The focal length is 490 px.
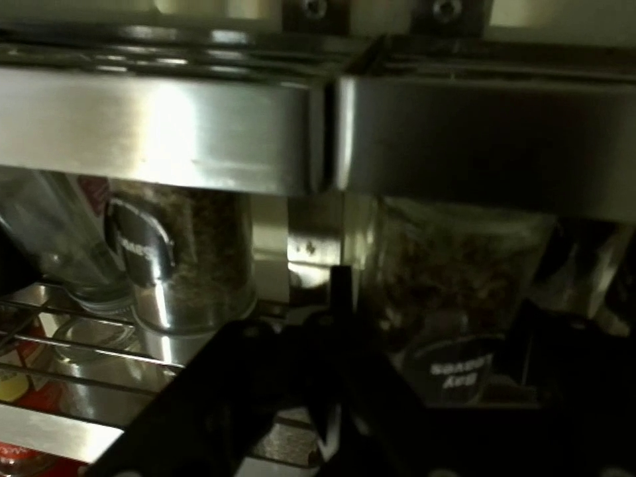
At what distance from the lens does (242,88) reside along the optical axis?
0.101 meters

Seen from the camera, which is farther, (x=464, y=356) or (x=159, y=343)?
(x=159, y=343)

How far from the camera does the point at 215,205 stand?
14.1 cm

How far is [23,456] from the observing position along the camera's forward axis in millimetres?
261

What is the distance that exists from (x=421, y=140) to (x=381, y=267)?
4.0 cm

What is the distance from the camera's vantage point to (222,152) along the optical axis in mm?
109

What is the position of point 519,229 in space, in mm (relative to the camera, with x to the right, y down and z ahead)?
(46, -2, 110)

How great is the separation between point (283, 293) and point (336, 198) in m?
0.058

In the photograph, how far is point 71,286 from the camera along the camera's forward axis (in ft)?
0.681

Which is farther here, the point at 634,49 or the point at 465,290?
the point at 634,49

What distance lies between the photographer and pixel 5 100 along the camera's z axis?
11.6 cm

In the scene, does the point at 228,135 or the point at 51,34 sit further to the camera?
the point at 51,34

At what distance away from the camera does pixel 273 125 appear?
0.103m

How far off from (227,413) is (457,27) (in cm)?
13.6

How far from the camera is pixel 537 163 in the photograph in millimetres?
94

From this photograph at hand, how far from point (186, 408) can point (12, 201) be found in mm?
126

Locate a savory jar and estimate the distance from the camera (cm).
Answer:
(193, 258), 14.6 cm

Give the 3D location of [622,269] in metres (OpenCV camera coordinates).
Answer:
(0.092, 0.009, 0.146)
